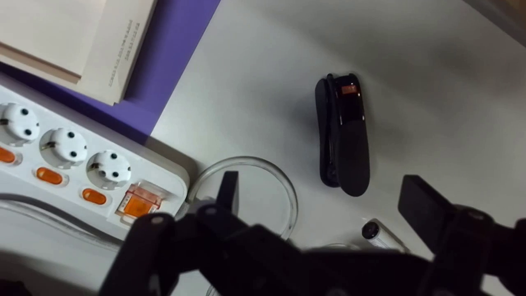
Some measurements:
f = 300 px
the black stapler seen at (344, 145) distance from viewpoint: 304 millimetres.
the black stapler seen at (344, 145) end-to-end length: 120 millimetres.
